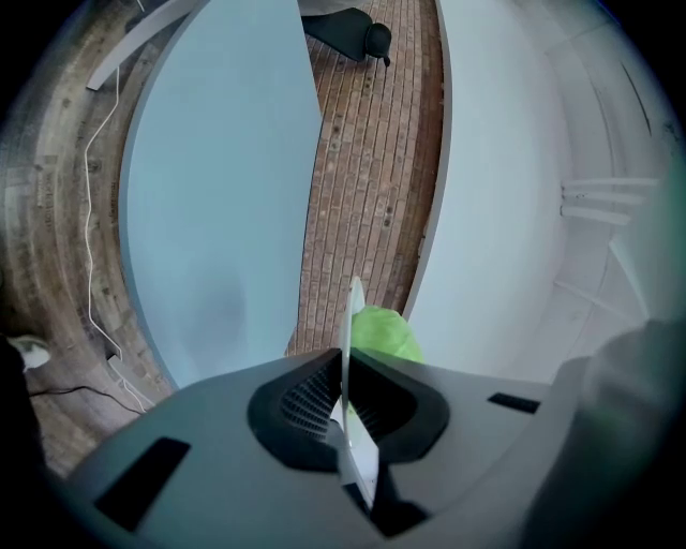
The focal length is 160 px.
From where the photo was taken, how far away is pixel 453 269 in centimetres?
78.5

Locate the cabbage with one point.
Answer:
[386,334]

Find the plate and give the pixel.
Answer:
(352,311)

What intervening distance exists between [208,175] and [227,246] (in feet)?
0.386

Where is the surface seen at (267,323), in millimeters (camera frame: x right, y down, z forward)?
(-240, 163, 475)

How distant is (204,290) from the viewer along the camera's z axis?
188mm

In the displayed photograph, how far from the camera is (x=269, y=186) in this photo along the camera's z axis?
1.139 feet

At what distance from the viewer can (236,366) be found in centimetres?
28.4

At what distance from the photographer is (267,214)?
1.224 feet

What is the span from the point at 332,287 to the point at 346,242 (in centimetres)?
27.7

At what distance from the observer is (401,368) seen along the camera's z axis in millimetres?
77

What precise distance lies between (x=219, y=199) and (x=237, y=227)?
2.83 inches

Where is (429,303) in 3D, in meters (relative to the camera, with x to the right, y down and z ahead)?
(0.494, 0.182, 0.850)

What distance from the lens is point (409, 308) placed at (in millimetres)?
889

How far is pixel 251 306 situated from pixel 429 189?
0.983 metres

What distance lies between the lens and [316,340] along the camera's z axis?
106.1cm

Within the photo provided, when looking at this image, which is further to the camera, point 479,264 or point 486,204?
point 479,264

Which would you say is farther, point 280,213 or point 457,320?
point 457,320

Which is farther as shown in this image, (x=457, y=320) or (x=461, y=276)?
(x=457, y=320)
